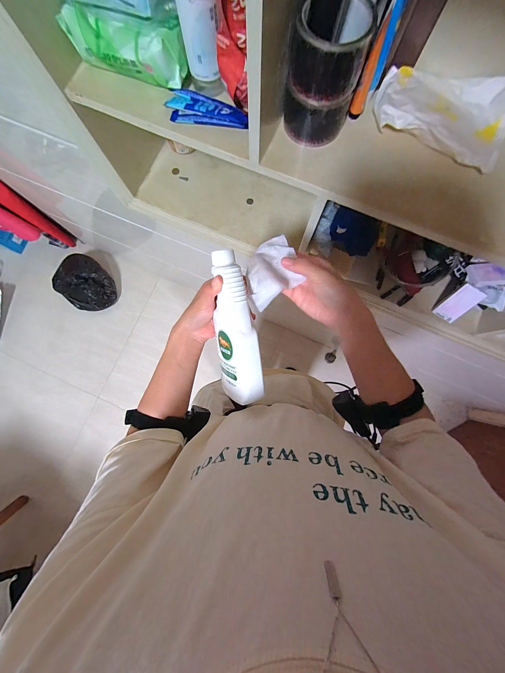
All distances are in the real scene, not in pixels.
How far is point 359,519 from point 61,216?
1.848 m

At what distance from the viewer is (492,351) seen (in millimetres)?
629

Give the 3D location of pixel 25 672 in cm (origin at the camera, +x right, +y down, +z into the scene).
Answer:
(-11.5, 17.0, 12.3)

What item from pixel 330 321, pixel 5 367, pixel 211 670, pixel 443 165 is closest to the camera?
pixel 211 670

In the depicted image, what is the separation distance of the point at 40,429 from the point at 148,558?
1.826 metres

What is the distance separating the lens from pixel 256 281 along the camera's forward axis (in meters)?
0.319

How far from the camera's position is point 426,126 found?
1.181ft

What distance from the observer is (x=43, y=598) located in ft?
0.502

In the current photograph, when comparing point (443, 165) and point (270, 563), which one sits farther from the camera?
point (443, 165)

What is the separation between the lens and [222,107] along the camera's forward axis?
0.381 m

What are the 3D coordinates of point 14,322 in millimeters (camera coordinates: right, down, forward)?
(-1451, -86, 1479)

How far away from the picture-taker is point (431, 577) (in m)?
0.153

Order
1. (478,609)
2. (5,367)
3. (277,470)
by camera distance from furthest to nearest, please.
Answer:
1. (5,367)
2. (277,470)
3. (478,609)

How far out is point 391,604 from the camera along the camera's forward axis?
0.137 metres

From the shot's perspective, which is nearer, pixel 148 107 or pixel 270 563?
pixel 270 563

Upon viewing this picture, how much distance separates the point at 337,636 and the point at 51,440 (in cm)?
190.3

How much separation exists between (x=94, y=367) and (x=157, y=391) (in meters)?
1.294

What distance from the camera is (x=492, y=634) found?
0.431 ft

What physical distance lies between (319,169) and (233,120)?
157 mm

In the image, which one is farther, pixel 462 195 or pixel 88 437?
pixel 88 437

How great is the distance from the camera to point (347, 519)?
7.14 inches

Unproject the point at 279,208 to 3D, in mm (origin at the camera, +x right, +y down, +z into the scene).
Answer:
(72, -347, 654)

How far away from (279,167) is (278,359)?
1114 millimetres
